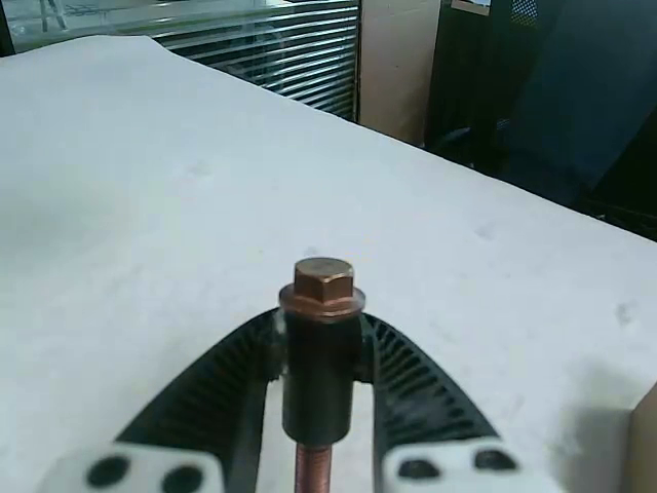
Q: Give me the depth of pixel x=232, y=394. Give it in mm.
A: 96
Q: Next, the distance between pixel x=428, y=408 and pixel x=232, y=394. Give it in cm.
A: 4.0
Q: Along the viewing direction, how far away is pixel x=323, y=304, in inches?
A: 4.6
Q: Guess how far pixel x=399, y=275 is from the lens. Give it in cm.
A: 31.2
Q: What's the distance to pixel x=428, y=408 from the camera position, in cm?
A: 9.3
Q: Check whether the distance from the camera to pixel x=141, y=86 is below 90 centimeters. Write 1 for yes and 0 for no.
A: 1
